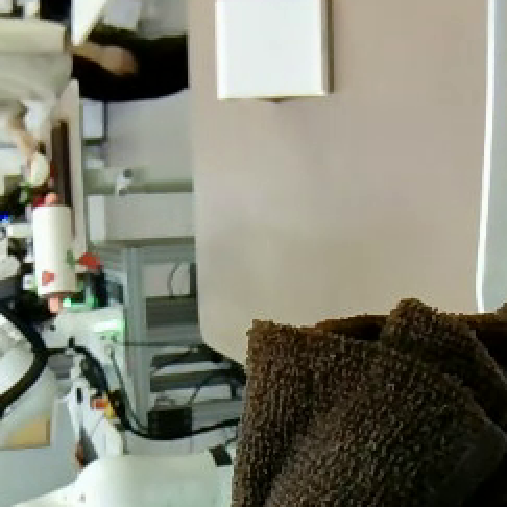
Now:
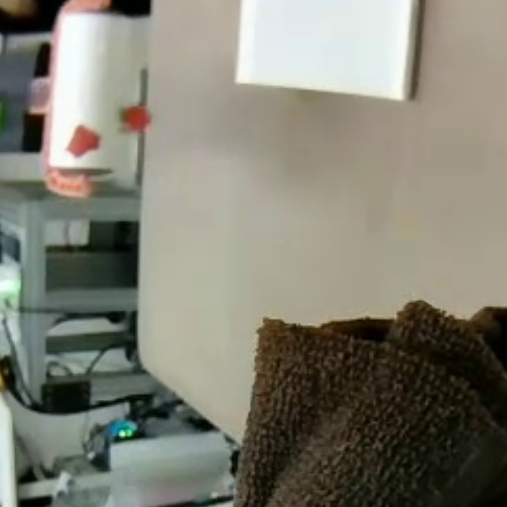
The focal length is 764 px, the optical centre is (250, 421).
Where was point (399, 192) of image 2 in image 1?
[333, 155]
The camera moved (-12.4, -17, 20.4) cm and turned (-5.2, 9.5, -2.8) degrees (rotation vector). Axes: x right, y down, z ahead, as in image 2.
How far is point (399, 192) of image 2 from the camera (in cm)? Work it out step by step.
Match in image 1: (333, 155)
Lens distortion: too large to triangulate
Estimated depth ≈ 49.5 cm
